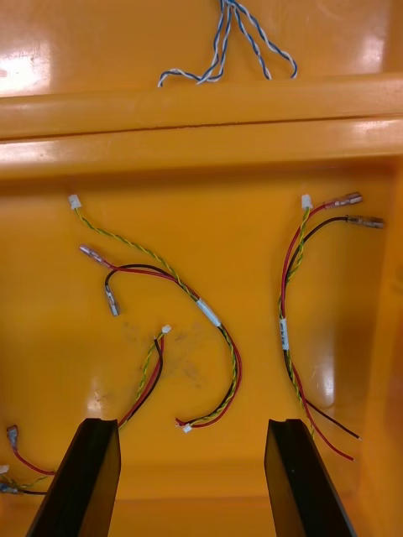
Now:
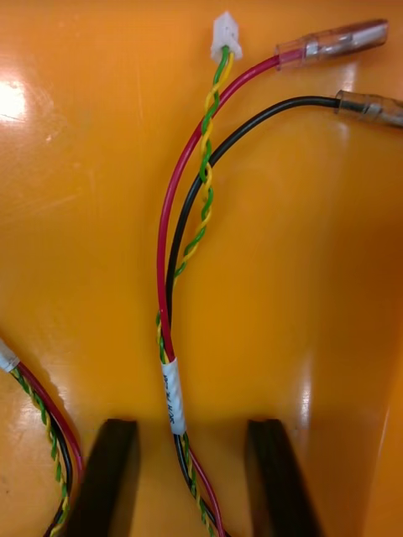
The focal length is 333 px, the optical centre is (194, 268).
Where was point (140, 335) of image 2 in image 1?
[270, 308]
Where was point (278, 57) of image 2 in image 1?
[324, 205]
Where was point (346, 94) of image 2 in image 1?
[349, 216]
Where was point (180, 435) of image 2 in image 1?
[287, 350]
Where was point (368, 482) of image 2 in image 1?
[369, 371]
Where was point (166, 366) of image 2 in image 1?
[282, 320]
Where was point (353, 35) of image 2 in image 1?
[351, 200]
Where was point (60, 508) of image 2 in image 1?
[231, 387]
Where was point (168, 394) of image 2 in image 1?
[282, 332]
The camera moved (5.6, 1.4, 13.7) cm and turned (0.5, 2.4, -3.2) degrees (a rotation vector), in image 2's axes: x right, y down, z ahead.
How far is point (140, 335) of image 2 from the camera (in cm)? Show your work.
In image 1: (270, 308)
Lens distortion: small
Without the rotation = (270, 308) rotated by (-0.5, -2.4, 3.2) degrees = (253, 314)
Disparity in x = 253 - 140 = 113 px
Pixels from centre = 253 - 194 = 59 px
Depth = (focal length × move right - pixels from centre × move ahead) / disparity = (333 × 5.6 - 59 × 13.7) / 113 = (1864.8 - 808.3) / 113 = 1056.5 / 113 = 9.3 cm
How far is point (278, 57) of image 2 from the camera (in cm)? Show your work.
In image 1: (324, 205)
Lens distortion: small
Without the rotation = (324, 205) rotated by (-0.5, -2.4, 3.2) degrees = (311, 216)
Disparity in y = 216 - 57 = 159 px
Pixels from centre = 216 - 268 = -52 px
Depth = (focal length × move down - pixels from centre × move ahead) / disparity = (333 × 1.4 - (-52) × 13.7) / 159 = (466.2 - (-712.4)) / 159 = 1178.6 / 159 = 7.4 cm
